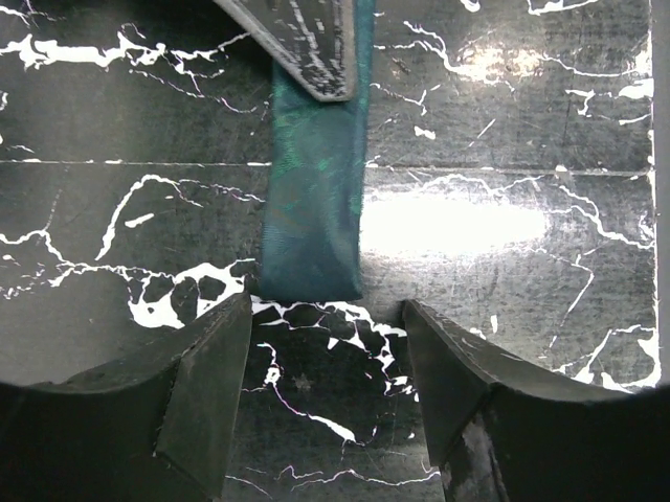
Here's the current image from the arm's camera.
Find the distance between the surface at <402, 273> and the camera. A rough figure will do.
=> 155 millimetres
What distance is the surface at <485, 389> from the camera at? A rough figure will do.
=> 74 millimetres
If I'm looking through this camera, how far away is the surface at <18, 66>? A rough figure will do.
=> 156 millimetres
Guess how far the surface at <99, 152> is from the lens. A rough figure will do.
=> 155 millimetres
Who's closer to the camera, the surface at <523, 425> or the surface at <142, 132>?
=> The surface at <523, 425>
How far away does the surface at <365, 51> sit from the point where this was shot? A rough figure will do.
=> 151 millimetres
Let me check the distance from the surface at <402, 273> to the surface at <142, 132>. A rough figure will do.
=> 113 millimetres
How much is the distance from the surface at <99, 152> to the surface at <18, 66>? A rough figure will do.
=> 46 millimetres
